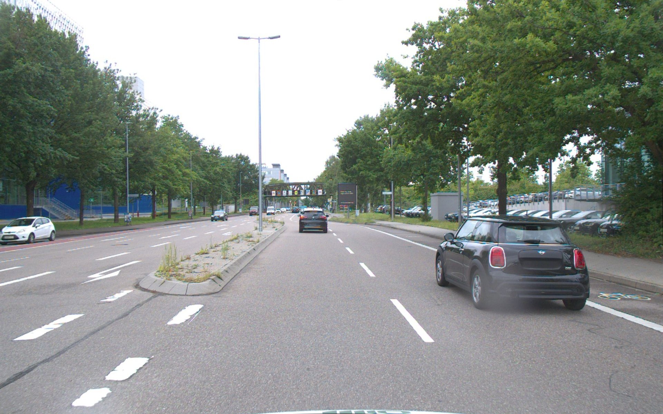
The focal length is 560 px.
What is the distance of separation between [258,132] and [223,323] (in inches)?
935

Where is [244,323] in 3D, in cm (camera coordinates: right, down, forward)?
(-120, 149, 728)

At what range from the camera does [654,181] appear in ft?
58.1

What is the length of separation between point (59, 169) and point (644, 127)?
43.1m

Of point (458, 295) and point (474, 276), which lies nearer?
point (474, 276)

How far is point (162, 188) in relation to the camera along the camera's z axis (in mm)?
76934

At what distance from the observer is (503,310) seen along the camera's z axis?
27.9 ft

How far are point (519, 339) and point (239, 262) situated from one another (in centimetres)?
848

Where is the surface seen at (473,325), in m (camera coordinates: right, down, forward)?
(1.83, 1.55, 7.46)

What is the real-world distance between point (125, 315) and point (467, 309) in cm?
507

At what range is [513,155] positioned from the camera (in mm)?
23647

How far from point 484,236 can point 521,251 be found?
40.0 inches

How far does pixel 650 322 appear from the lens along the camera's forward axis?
7.85 m

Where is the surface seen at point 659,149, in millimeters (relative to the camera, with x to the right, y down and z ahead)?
(10078, -1616, 17444)

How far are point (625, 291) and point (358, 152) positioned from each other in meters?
57.6

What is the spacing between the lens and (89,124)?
45.4m

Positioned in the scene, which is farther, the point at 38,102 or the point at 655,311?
the point at 38,102

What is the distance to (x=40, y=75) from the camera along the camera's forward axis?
35990 millimetres

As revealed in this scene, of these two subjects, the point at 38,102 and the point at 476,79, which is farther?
the point at 38,102

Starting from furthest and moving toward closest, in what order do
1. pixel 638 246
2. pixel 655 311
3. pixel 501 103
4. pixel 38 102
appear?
1. pixel 38 102
2. pixel 501 103
3. pixel 638 246
4. pixel 655 311

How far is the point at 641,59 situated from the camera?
515 inches

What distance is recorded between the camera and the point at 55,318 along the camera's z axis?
25.5 ft

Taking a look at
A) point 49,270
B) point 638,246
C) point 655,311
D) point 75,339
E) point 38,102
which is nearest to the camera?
point 75,339
